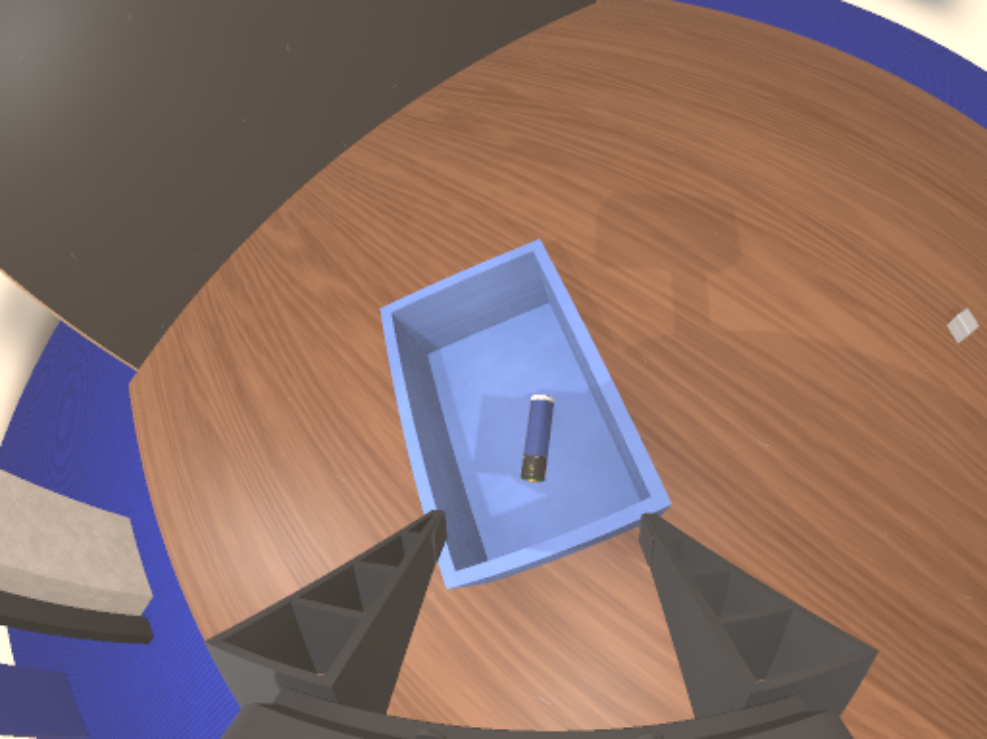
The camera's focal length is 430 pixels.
Q1. The battery, the cube: which is nearer to the fingertips?
a) the cube b) the battery
A1. b

Q2. Looking at the image, how far left or right of the fingertips is the bin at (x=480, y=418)?
a) left by 41 millimetres b) right by 41 millimetres
A2. a

Q3. If the gripper moves 50 millimetres in the direction it points, is it still short of the bin, or not?
a) Yes b) No
A3. a

Q4. Lateral shift needed to align the end effector with the point at (x=337, y=228)?
a) right by 215 millimetres b) left by 215 millimetres
A4. b

Q5. Do we move right or left to line up with the point at (x=612, y=374)?
a) left b) right
A5. b

Q6. hmm, the point at (x=764, y=229)... left of my hand or right?
a) right b) left
A6. a

Q7. What is the distance between the camera and the point at (x=612, y=374)?
a) 269 millimetres b) 467 millimetres
A7. a

Q8. How far does the hand need to go straight ahead to be even with the point at (x=764, y=229)?
a) 80 millimetres b) 836 millimetres c) 175 millimetres d) 383 millimetres
A8. c

